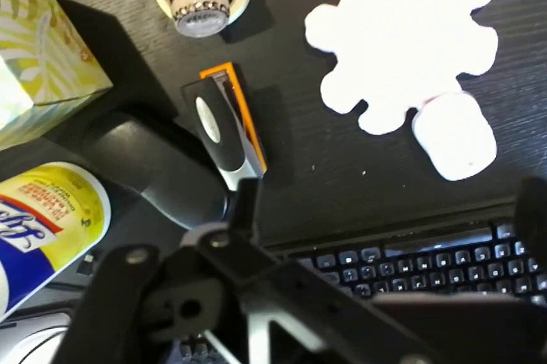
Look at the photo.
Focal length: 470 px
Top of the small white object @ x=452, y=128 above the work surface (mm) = 38
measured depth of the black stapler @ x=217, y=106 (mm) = 408
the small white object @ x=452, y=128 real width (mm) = 63
